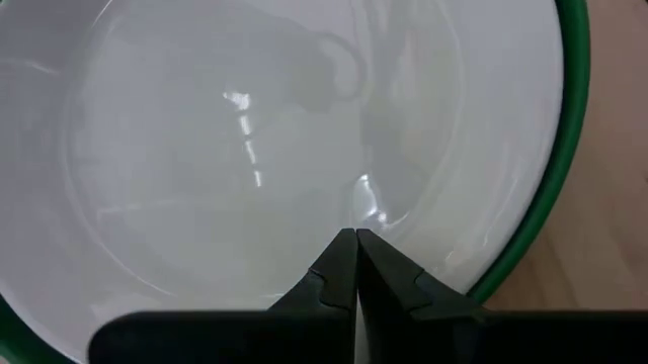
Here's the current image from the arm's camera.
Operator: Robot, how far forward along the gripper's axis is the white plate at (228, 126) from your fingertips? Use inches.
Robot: The white plate at (228, 126): 2 in.
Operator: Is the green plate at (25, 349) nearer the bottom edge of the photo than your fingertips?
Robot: Yes.
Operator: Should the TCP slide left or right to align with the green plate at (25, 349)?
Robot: For the green plate at (25, 349), it's left.
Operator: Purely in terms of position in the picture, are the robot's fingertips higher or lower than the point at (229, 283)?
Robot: In the picture, the robot's fingertips appear higher than the point at (229, 283).
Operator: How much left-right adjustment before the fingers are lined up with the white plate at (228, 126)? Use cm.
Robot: Should be 5 cm to the left.
